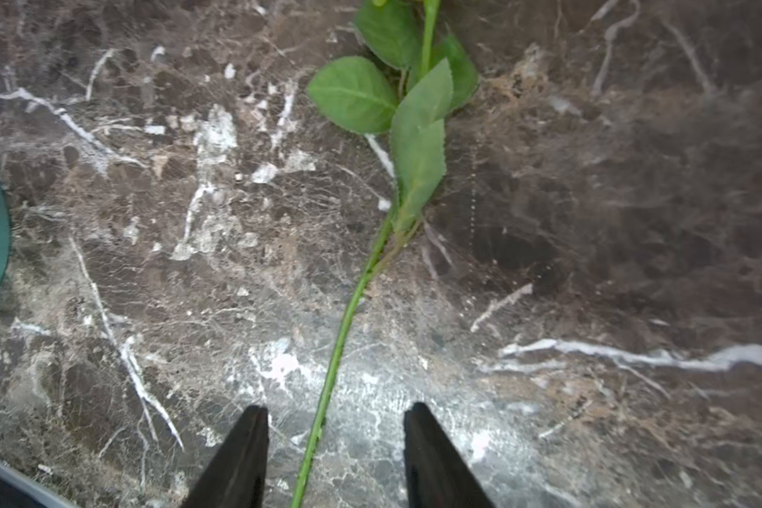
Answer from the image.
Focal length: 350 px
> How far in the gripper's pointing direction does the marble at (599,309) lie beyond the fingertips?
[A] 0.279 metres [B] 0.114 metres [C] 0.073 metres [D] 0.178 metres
C
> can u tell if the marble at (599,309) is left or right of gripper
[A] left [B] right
B
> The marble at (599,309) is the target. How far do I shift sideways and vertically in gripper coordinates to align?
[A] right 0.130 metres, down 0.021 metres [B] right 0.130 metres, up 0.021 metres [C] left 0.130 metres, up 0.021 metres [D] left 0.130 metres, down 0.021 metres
A
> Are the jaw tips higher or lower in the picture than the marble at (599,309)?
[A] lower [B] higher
A
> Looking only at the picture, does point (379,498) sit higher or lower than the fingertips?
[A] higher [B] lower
B
